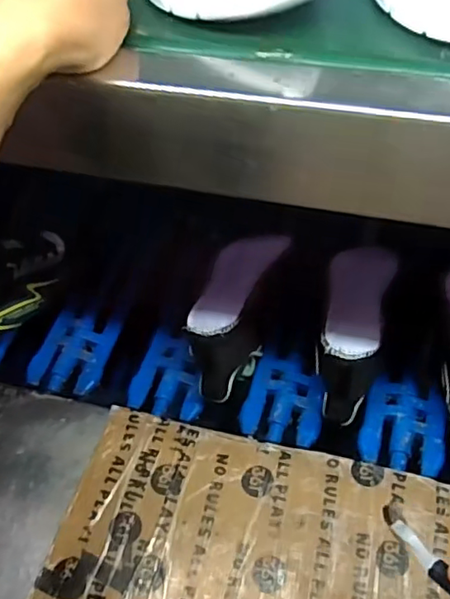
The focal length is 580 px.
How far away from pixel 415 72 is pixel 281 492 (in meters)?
0.399

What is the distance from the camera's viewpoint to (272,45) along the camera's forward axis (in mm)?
379

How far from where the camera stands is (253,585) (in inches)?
20.57

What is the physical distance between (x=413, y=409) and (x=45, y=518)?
424mm

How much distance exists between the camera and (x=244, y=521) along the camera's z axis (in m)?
0.557

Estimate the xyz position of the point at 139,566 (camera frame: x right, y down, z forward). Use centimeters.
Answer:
(-8.3, 26.0, 54.0)

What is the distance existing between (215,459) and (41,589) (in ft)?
0.688

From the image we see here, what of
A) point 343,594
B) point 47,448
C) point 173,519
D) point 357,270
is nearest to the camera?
point 343,594

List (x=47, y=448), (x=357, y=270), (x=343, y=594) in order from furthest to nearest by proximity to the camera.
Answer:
(x=357, y=270), (x=47, y=448), (x=343, y=594)

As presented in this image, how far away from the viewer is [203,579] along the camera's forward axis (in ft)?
1.730

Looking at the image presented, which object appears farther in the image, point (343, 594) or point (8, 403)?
point (8, 403)

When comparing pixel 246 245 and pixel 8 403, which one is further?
pixel 246 245

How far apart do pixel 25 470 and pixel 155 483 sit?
0.478 feet

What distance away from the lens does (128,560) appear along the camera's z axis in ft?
1.788

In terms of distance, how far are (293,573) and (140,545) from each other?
0.151 meters

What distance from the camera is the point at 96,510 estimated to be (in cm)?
57.6

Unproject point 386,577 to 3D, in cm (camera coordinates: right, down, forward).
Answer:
(15.0, 26.0, 51.6)

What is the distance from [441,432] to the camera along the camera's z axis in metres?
0.644

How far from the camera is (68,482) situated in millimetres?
597

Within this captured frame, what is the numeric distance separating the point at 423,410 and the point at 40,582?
45.3 centimetres

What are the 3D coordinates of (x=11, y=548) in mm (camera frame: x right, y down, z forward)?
(-215, 252, 564)

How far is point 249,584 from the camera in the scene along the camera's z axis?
52.3 cm

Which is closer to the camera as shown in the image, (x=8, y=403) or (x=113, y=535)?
(x=113, y=535)
